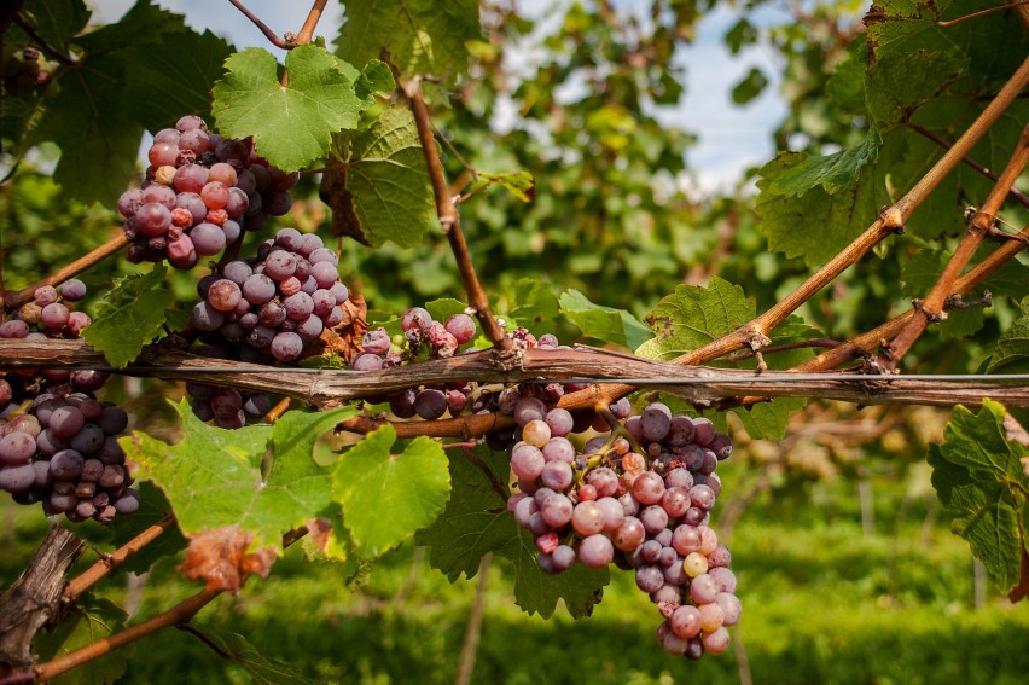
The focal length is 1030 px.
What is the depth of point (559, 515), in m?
0.462
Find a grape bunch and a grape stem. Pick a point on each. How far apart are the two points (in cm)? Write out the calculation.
Grape bunch: pixel (633, 511), depth ≈ 48.3 cm
Grape stem: pixel (452, 219), depth ≈ 38.9 cm
Gap across the image ≈ 14.9 cm
Depth gap = 48.3 − 38.9 = 9.4 cm
Total distance = √(gap across the image² + depth gap²) = √(14.9² + 9.4²) = 17.6 cm
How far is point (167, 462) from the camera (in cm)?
46.6
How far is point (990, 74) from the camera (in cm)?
65.2
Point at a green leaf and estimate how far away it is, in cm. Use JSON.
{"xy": [236, 472], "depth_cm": 47.6}
